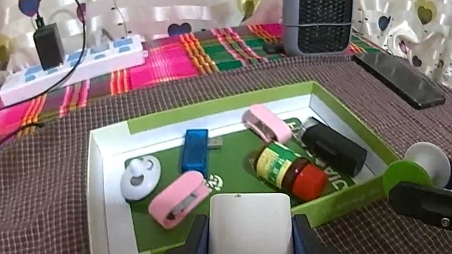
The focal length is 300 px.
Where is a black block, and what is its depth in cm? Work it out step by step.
Location: (333, 147)
Opposite edges: (325, 162), (342, 135)
Apparent size = √((342 - 325)² + (162 - 135)²) = 32 px
Actual size ≈ 2.8 cm
Depth = focal length × actual size / apparent size = 300 × 2.8 / 32 = 26.2 cm
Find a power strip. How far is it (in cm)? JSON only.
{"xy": [71, 68], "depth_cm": 38.1}
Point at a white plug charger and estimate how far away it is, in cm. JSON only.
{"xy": [250, 243], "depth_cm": 10.3}
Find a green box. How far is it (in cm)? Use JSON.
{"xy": [350, 205], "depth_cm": 21.5}
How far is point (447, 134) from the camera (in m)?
0.31
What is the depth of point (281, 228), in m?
0.11
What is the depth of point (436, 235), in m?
0.20
